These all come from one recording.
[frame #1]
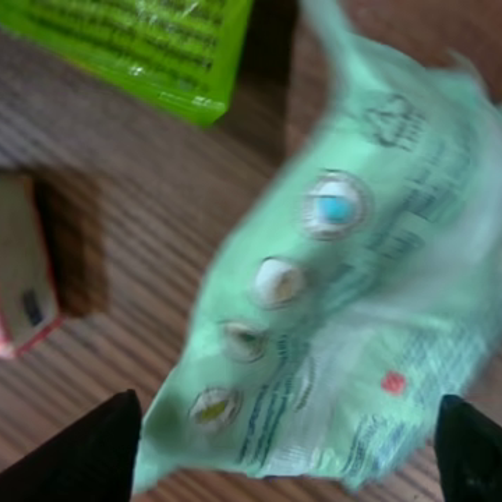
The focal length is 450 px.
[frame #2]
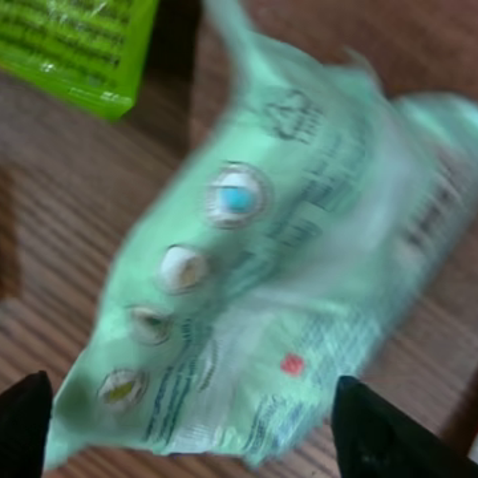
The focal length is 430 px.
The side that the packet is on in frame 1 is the right.
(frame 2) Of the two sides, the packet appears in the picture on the right.
